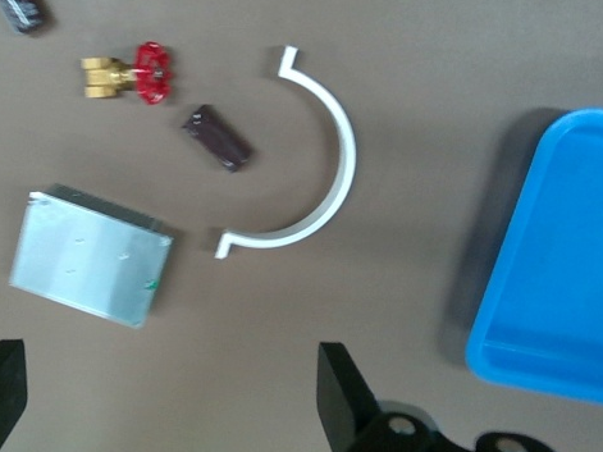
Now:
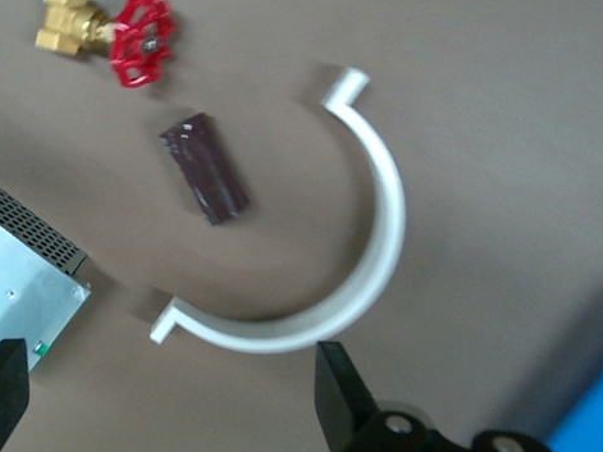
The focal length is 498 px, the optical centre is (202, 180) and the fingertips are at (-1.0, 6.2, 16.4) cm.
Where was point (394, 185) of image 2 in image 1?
[339, 111]
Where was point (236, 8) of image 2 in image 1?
[203, 31]
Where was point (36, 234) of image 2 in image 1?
[126, 215]
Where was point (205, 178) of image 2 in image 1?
[219, 145]
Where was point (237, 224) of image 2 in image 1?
[249, 167]
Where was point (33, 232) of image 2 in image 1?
[124, 214]
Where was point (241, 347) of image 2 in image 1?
[278, 244]
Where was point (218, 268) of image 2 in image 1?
[247, 200]
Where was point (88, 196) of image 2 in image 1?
[149, 181]
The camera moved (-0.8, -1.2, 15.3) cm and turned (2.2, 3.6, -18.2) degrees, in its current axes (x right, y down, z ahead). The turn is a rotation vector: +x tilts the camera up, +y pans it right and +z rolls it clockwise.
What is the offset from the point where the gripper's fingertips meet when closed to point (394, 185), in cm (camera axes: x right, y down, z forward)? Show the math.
In image 1: (339, 111)
Lens distortion: small
With the camera's turn undone = (339, 111) rotated by (-2.2, -3.6, 18.2) degrees = (317, 171)
Parallax in x = 317 - 394 = -77 px
Pixels from centre = 317 - 202 = 115 px
Depth = (focal length * move right - pixels from centre * move ahead) / parallax = (498 * (-0.8) - 115 * 15.3) / (-77) = (-398.4 - 1759.5) / (-77) = -2157.9 / (-77) = 28.0 cm
Right of the camera = (x - centre x) * depth / focal length = (394 - 202) * 28.0 / 498 = 10.8 cm
Down from the camera = (y - centre y) * depth / focal length = (185 - 180) * 28.0 / 498 = 0.3 cm
From the fingertips = (right, down, depth) - fingertips = (10.8, 0.3, 28.0) - (-1.0, 6.2, 16.4) = (11.8, -5.9, 11.6) cm
Between the fingers? no
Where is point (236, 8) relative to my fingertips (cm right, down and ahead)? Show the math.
In image 1: (203, 31)
Lens distortion: small
With the camera's turn undone = (203, 31) rotated by (-2.2, -3.6, 18.2) degrees = (215, 54)
Parallax in y = 54 - 8 = 46 px
Pixels from centre = 54 - 180 = -126 px
Depth = (focal length * move down - pixels from centre * move ahead) / parallax = (498 * (-1.2) - (-126) * 15.3) / 46 = (-597.6 - (-1927.8)) / 46 = 1330.2 / 46 = 28.9 cm
Right of the camera = (x - centre x) * depth / focal length = (236 - 202) * 28.9 / 498 = 2.0 cm
Down from the camera = (y - centre y) * depth / focal length = (8 - 180) * 28.9 / 498 = -10.0 cm
From the fingertips = (right, down, depth) - fingertips = (2.0, -10.0, 28.9) - (-1.0, 6.2, 16.4) = (3.0, -16.2, 12.5) cm
Between the fingers? no
